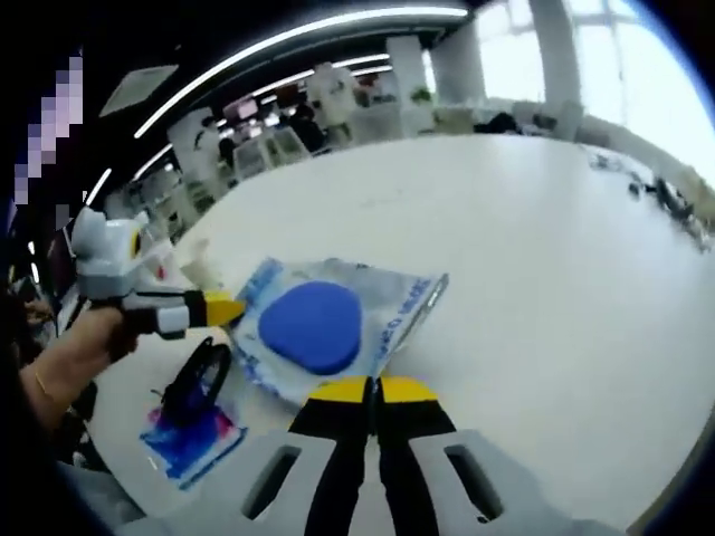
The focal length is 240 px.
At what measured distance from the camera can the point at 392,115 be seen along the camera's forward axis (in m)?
1.752

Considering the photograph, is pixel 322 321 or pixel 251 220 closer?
pixel 322 321

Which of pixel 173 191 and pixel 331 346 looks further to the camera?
pixel 173 191

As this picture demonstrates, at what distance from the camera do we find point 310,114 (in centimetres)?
207.5

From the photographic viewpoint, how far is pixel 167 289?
0.613 feet

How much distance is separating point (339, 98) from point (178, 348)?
2.527m

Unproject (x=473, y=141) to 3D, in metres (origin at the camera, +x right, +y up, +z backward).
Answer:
(0.391, 0.489, -0.726)

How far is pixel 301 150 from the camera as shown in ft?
6.490

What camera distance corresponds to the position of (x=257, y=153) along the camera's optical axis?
2.486 meters

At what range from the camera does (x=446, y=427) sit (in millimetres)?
66

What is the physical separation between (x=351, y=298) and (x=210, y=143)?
3.307m

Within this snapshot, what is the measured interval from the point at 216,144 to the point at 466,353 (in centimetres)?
334.5

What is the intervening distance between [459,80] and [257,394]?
17.597 feet

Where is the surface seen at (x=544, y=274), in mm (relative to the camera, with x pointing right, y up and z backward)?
(207, -3, -223)

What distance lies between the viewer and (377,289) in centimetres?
17.3

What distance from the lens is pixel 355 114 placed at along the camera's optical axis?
1843mm

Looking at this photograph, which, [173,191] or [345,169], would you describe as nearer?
[345,169]

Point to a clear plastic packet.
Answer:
(324, 324)
